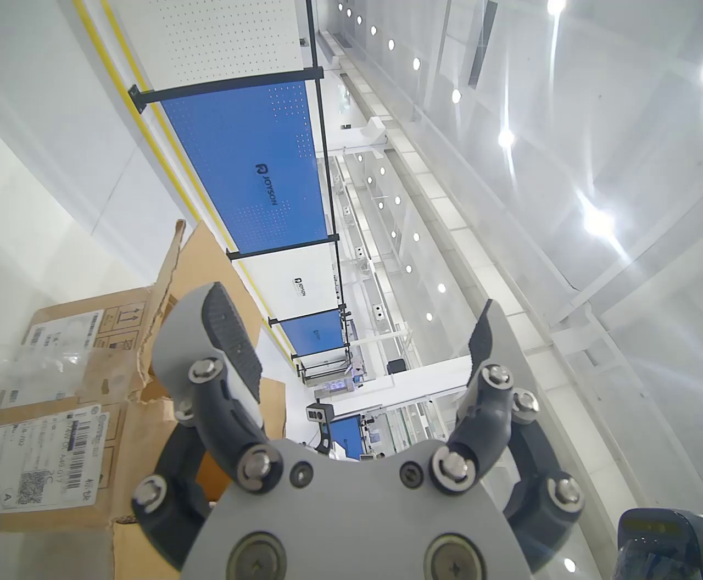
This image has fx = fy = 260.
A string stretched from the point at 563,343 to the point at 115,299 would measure 590.9 centimeters.
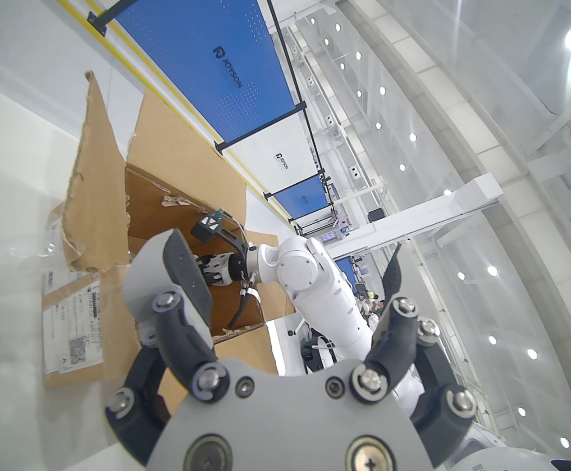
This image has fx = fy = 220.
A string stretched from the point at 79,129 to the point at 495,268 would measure 692.8 centimeters.
